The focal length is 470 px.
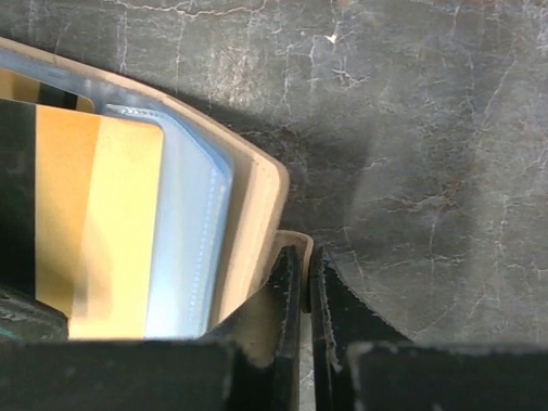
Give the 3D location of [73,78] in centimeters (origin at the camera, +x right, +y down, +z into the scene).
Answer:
(-6.4, -4.1, 15.6)

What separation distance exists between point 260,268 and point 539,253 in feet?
0.28

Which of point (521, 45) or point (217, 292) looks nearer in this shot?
point (521, 45)

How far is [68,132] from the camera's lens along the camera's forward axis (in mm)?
142

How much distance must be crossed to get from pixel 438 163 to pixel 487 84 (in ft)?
0.09

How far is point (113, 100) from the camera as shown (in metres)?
0.15

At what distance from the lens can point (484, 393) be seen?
0.03 meters

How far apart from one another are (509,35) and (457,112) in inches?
0.96

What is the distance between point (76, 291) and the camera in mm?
159

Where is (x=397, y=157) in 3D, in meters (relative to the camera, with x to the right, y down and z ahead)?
(0.037, -0.014, 0.139)

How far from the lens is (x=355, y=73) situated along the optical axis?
136 mm

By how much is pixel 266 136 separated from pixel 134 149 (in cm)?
4.0

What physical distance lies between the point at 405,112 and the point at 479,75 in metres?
0.02

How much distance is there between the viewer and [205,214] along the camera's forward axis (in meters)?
0.14

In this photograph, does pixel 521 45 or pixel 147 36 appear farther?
pixel 147 36

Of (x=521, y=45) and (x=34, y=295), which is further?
(x=34, y=295)

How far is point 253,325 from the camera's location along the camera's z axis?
0.09m

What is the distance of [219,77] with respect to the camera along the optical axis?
14.8cm

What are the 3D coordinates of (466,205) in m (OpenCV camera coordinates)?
(0.058, 0.000, 0.136)

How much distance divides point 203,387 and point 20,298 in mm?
127

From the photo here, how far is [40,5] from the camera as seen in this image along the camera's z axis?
6.24 inches
